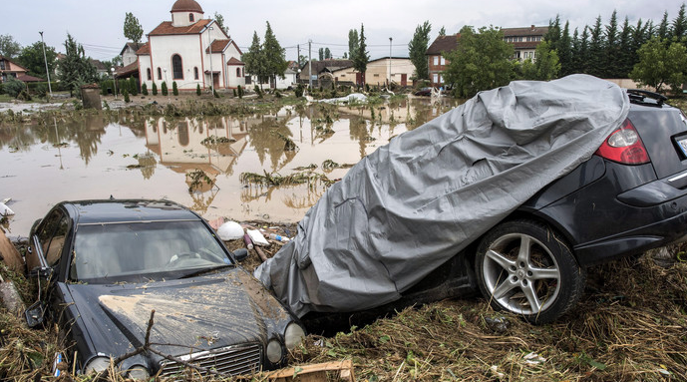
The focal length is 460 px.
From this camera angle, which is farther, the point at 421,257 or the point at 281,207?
the point at 281,207

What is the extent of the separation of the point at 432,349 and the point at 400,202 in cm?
130

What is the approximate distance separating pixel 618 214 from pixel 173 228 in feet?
13.6

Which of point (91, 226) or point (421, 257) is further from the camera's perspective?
point (91, 226)

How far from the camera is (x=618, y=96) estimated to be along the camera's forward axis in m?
3.39

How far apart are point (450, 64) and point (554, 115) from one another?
5893 centimetres

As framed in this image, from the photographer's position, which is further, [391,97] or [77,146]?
[391,97]

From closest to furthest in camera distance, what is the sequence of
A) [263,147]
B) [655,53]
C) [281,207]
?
[281,207] < [263,147] < [655,53]

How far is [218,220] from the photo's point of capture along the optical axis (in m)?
7.95

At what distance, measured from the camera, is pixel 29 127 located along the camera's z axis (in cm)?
2672

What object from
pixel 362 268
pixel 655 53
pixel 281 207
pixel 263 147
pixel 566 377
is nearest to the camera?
pixel 566 377

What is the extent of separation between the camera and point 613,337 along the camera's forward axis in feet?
10.3

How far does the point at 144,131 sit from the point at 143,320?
23.9 metres

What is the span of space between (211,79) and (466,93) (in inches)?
1284

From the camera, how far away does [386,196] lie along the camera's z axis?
13.5ft

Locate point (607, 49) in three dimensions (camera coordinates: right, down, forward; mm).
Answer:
(37725, -20215, 64246)

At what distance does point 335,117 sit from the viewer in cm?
3171

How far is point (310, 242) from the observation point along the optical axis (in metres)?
4.53

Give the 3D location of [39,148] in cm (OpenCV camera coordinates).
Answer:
(-1223, -172, 1857)

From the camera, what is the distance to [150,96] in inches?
2146

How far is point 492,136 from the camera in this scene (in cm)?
369

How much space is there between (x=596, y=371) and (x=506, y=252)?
105cm

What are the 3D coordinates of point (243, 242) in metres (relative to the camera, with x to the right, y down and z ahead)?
(-1.53, 0.79, 7.01)
